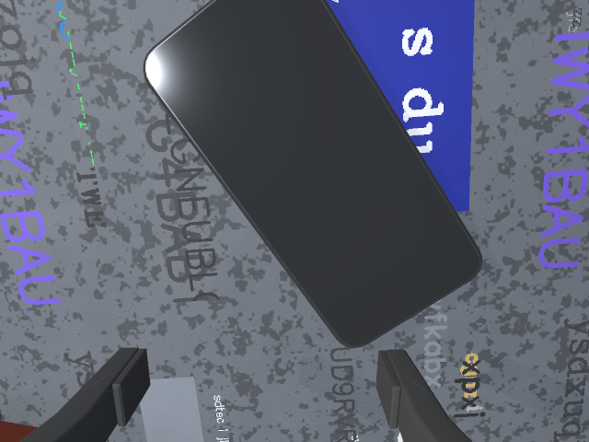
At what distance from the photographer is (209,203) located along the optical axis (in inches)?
5.21

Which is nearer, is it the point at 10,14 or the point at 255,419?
the point at 10,14

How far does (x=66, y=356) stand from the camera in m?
0.146

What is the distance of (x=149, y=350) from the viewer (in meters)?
0.145

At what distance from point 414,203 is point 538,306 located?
0.076 m

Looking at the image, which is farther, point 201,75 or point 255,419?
point 255,419

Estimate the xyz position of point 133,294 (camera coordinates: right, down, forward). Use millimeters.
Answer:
(-69, 31, 140)

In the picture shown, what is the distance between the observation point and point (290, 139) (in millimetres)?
119

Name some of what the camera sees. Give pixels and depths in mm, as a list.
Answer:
- phone [314,160]: 121 mm

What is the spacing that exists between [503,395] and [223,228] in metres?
0.147

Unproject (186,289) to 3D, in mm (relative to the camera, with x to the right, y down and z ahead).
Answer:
(-46, 29, 139)

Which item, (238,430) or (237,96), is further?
(238,430)

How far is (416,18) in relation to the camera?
0.390ft

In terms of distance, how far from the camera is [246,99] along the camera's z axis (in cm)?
11.7

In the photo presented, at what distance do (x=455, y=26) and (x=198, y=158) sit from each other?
0.108 m

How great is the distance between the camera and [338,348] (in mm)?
144

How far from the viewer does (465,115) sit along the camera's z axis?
0.125 metres

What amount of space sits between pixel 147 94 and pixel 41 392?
143 millimetres
